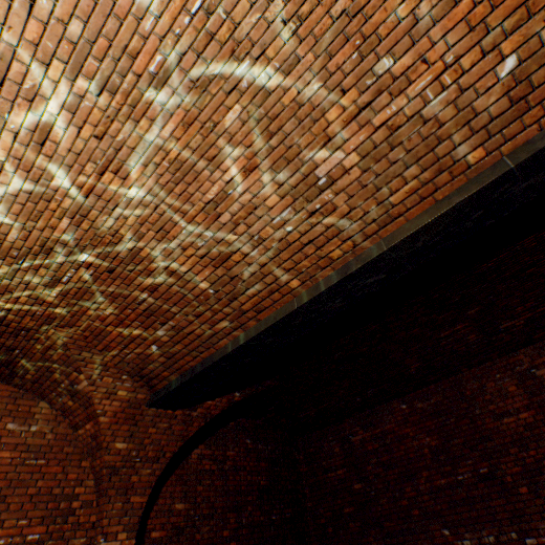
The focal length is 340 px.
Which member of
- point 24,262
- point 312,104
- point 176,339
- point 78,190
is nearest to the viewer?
point 312,104

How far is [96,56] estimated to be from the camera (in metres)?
2.22

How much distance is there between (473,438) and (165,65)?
24.8ft

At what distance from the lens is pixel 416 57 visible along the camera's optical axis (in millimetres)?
2271

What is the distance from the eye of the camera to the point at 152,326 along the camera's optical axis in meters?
4.59

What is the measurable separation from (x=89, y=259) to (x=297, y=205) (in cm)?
229

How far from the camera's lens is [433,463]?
6.62m

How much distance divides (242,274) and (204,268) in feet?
1.39

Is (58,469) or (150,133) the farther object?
(58,469)

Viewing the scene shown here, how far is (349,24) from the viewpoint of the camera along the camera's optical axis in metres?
2.15

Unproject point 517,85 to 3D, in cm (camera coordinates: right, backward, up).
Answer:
(183, -234, 140)

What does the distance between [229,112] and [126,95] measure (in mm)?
727

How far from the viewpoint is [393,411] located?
7593 millimetres

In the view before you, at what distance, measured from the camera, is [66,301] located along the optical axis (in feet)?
13.8

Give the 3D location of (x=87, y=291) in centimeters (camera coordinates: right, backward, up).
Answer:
(-216, -410, -21)

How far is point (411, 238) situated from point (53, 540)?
6363mm

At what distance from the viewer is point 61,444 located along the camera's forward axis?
5.74 meters

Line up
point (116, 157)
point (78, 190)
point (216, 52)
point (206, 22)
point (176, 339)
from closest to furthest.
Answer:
1. point (206, 22)
2. point (216, 52)
3. point (116, 157)
4. point (78, 190)
5. point (176, 339)

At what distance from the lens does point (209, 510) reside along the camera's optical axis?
6744 mm

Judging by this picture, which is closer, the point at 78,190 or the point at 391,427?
the point at 78,190

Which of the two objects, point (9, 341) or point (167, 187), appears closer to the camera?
point (167, 187)

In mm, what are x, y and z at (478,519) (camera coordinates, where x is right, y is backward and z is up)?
(3600, -5791, -4278)

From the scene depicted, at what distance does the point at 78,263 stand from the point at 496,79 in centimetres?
420
